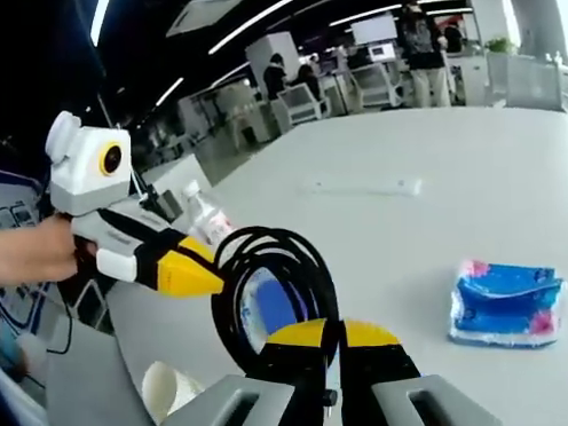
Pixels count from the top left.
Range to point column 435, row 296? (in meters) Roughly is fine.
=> Around 0.23 m.
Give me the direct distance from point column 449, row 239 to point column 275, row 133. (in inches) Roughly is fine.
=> Around 161 in.
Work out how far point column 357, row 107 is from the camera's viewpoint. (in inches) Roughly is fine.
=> Around 129 in.
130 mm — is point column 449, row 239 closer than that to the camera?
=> No.
